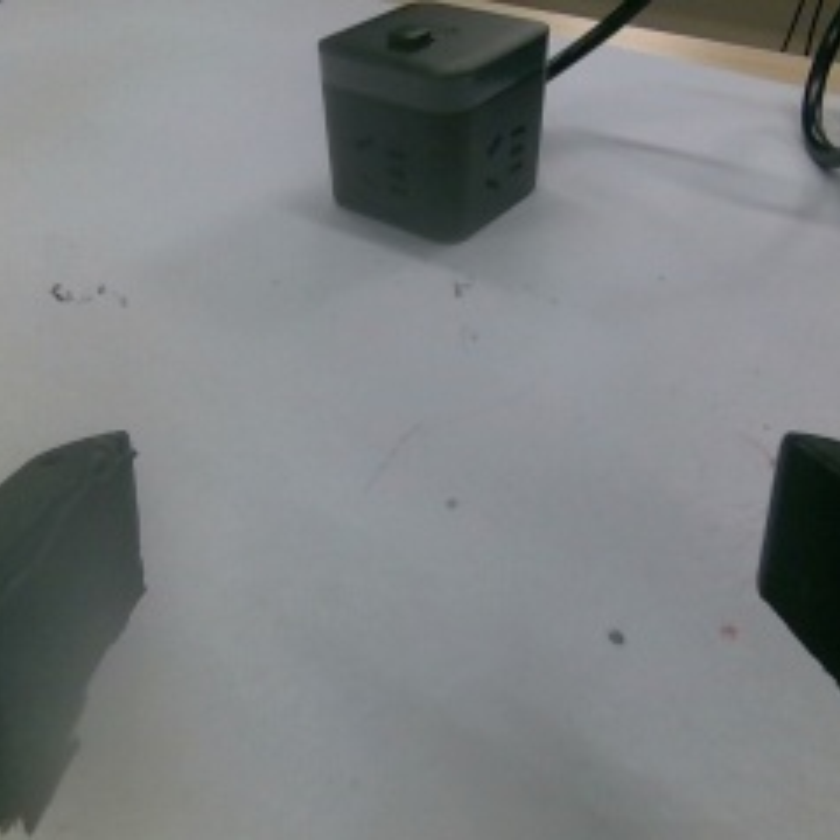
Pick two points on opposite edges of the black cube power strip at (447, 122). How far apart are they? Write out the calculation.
Actual size ≈ 7.2 cm
Edges: (327, 122), (540, 122)
Size in pixels = 540 - 327 = 213 px
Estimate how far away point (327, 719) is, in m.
0.142
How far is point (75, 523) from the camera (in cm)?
7.8
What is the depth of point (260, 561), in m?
0.168
